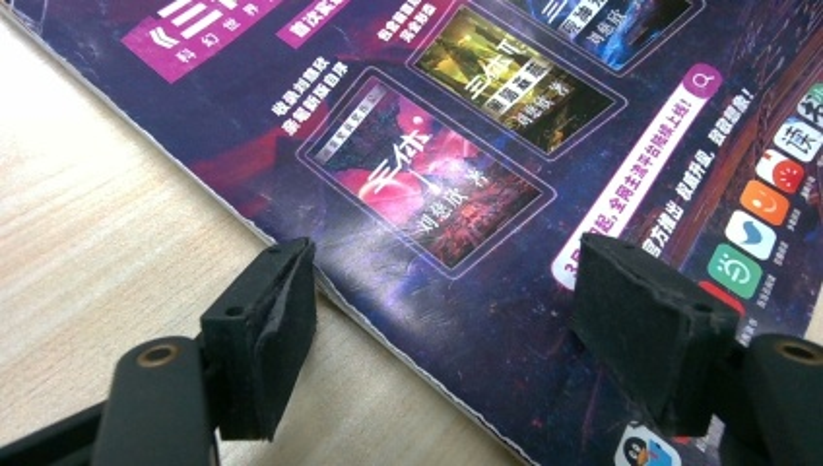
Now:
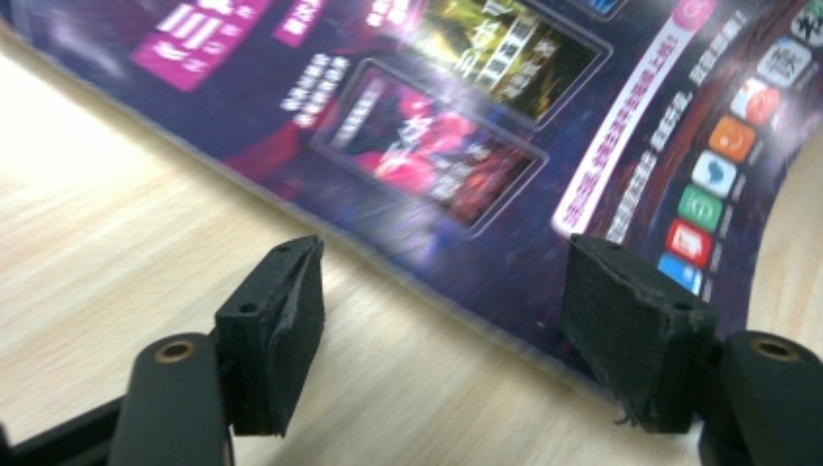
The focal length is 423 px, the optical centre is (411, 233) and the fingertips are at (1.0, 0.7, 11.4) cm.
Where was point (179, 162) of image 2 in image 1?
[162, 166]
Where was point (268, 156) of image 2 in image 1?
[244, 163]
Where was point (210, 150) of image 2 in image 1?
[181, 150]
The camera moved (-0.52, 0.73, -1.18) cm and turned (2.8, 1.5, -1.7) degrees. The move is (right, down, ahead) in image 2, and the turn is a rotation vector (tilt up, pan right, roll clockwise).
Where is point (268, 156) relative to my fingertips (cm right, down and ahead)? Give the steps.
Match in image 1: (244, 163)
Lens distortion: small
With the camera's turn undone = (244, 163) rotated by (-2.8, -1.5, 1.7) degrees = (234, 178)
Shift in x = 234 − 268 = -34 px
Pixels from centre = 234 − 411 = -177 px
Depth = (focal length × move right − pixels from centre × move ahead) / shift = (423 × (-0.52) − (-177) × (-1.18)) / (-34) = (-219.96 − 208.86) / (-34) = -428.82 / (-34) = 12.6 cm
Right of the camera = (x − centre x) × depth / focal length = (268 − 411) × 12.6 / 423 = -4.3 cm
Down from the camera = (y − centre y) × depth / focal length = (156 − 233) × 12.6 / 423 = -2.3 cm
From the fingertips = (right, down, depth) − fingertips = (-4.3, -2.3, 12.6) − (1.0, 0.7, 11.4) = (-5.3, -3.0, 1.2) cm
Is that point where the fingertips would close? no
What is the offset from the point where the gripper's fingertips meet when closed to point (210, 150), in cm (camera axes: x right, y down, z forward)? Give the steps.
Match in image 1: (181, 150)
Lens distortion: small
With the camera's turn undone = (181, 150) rotated by (-2.8, -1.5, 1.7) degrees = (171, 163)
Shift in x = 171 − 210 = -39 px
Pixels from centre = 171 − 411 = -240 px
Depth = (focal length × move right − pixels from centre × move ahead) / shift = (423 × (-0.52) − (-240) × (-1.18)) / (-39) = (-219.96 − 283.2) / (-39) = -503.16 / (-39) = 12.9 cm
Right of the camera = (x − centre x) × depth / focal length = (210 − 411) × 12.9 / 423 = -6.1 cm
Down from the camera = (y − centre y) × depth / focal length = (150 − 233) × 12.9 / 423 = -2.5 cm
From the fingertips = (right, down, depth) − fingertips = (-6.1, -2.5, 12.9) − (1.0, 0.7, 11.4) = (-7.1, -3.2, 1.5) cm
Is that point where the fingertips would close? no
